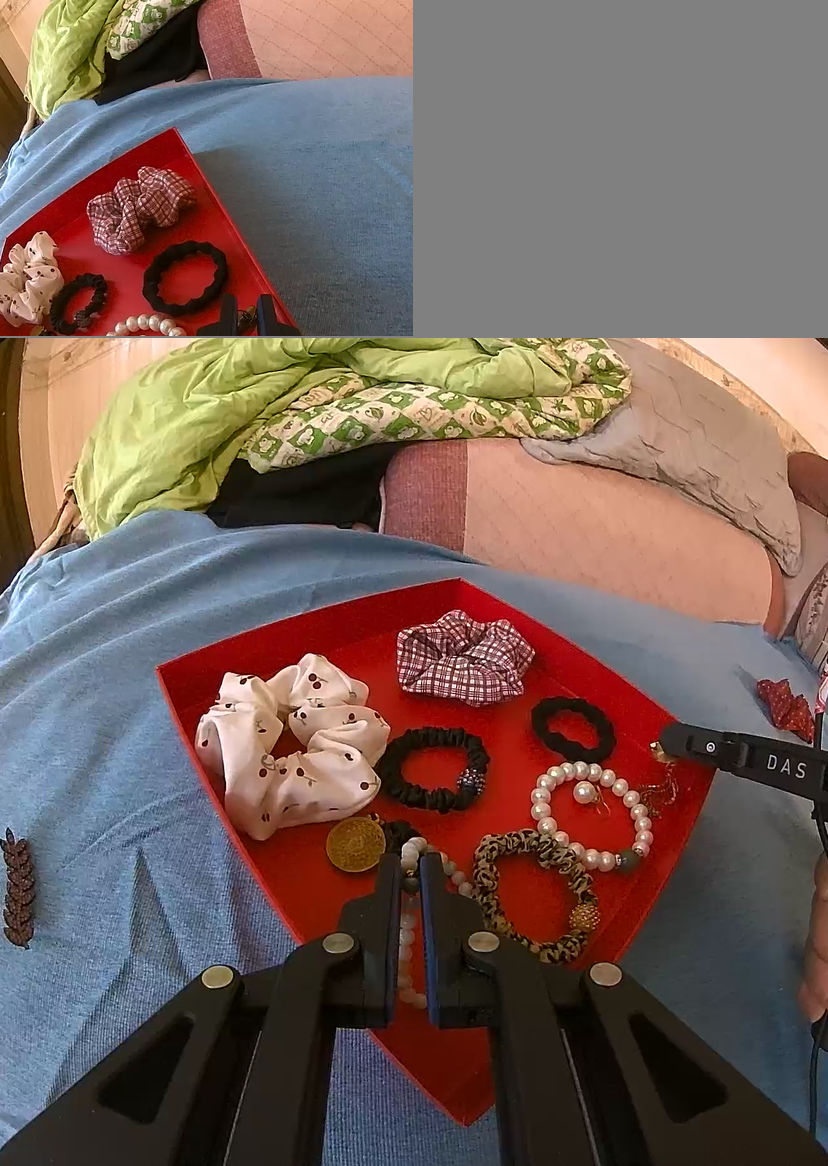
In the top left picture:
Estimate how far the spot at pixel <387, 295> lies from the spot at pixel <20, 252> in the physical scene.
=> 30 centimetres
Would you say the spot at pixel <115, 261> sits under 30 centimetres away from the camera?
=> yes
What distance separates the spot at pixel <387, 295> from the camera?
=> 11 centimetres
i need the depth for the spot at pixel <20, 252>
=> 22 centimetres
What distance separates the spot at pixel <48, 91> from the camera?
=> 52 centimetres
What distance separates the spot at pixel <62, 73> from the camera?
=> 50 centimetres
